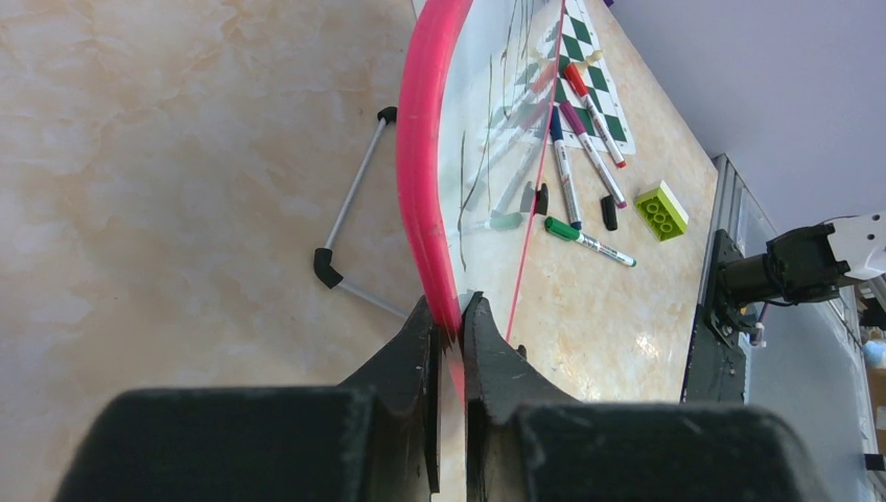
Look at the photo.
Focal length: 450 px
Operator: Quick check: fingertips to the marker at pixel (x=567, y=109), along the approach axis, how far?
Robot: 376 mm
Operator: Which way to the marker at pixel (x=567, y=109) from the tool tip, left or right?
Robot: right
